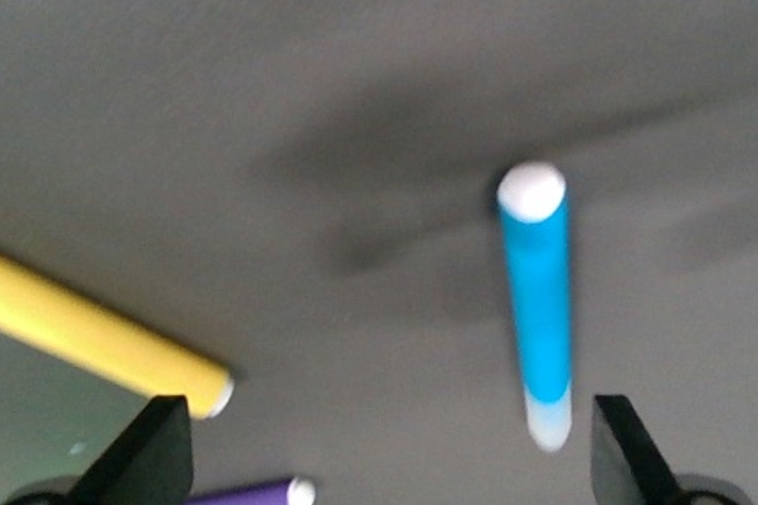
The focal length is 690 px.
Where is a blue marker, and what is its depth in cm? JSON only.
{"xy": [533, 192], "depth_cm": 15.2}
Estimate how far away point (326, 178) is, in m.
0.162
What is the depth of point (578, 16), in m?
0.131
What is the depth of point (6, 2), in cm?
12.8
